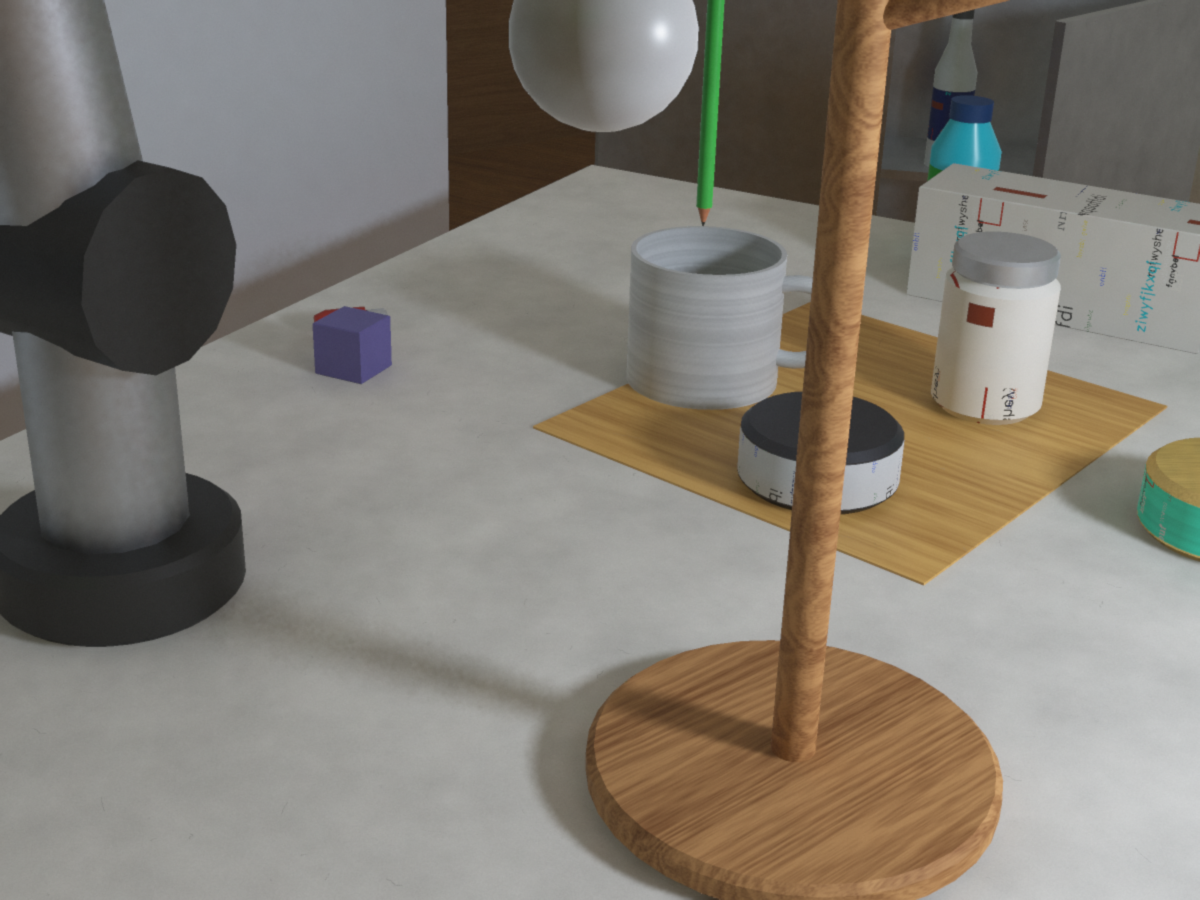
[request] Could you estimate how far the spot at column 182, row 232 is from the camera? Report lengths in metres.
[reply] Looks like 0.645 meters.
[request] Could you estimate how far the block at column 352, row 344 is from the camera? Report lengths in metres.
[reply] Estimated at 0.937 meters.
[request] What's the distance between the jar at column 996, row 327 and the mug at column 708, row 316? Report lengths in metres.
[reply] It's about 0.160 meters.
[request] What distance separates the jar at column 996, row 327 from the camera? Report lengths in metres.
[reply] Close to 0.884 meters.
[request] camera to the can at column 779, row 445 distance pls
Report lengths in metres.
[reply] Somewhere near 0.803 meters.
